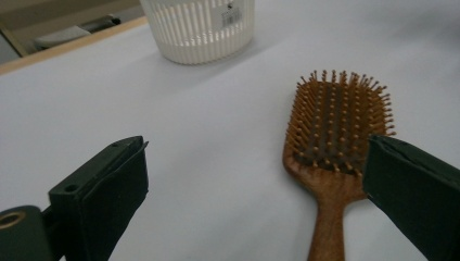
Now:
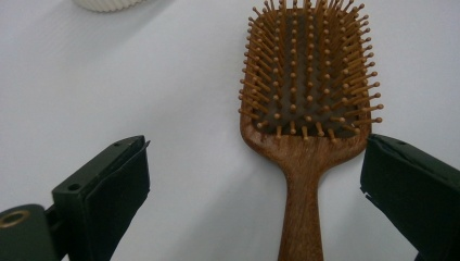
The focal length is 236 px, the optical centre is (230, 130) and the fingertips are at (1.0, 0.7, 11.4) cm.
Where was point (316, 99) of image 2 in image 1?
[347, 143]
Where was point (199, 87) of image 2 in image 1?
[250, 126]
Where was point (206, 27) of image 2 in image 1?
[261, 85]
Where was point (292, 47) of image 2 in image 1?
[331, 104]
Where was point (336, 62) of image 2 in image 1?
[364, 118]
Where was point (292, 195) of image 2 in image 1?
[321, 214]
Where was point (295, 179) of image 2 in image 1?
[325, 202]
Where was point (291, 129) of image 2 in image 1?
[325, 161]
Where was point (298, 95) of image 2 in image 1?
[332, 139]
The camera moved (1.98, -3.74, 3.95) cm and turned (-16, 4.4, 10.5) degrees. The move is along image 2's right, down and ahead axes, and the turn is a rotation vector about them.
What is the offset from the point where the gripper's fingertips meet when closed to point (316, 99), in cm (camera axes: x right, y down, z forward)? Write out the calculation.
In image 1: (347, 143)
Lens distortion: small
Without the rotation = (347, 143) rotated by (16, -4.4, -10.5) degrees = (323, 57)
Parallax in y = 57 - 99 = -42 px
Pixels from centre = 57 - 130 = -73 px
Depth = (focal length * move down - pixels from centre * move ahead) / parallax = (236 * (-3.74) - (-73) * 3.95) / (-42) = (-882.64 - (-288.35)) / (-42) = -594.29 / (-42) = 14.1 cm
Right of the camera = (x - centre x) * depth / focal length = (316 - 230) * 14.1 / 236 = 5.1 cm
Down from the camera = (y - centre y) * depth / focal length = (99 - 130) * 14.1 / 236 = -1.9 cm
From the fingertips = (right, down, depth) - fingertips = (5.1, -1.9, 14.1) - (1.0, 0.7, 11.4) = (4.1, -2.6, 2.7) cm
Would closing now pinch that exact spot? no
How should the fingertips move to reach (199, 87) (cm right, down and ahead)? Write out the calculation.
In image 1: (250, 126)
Lens distortion: small
Without the rotation = (250, 126) rotated by (16, -4.4, -10.5) degrees = (225, 56)
Parallax in y = 56 - 87 = -31 px
Pixels from centre = 56 - 130 = -74 px
Depth = (focal length * move down - pixels from centre * move ahead) / parallax = (236 * (-3.74) - (-74) * 3.95) / (-31) = (-882.64 - (-292.3)) / (-31) = -590.34 / (-31) = 19.0 cm
Right of the camera = (x - centre x) * depth / focal length = (199 - 230) * 19.0 / 236 = -2.5 cm
Down from the camera = (y - centre y) * depth / focal length = (87 - 130) * 19.0 / 236 = -3.5 cm
From the fingertips = (right, down, depth) - fingertips = (-2.5, -3.5, 19.0) - (1.0, 0.7, 11.4) = (-3.5, -4.2, 7.6) cm
Would closing now pinch that exact spot? no
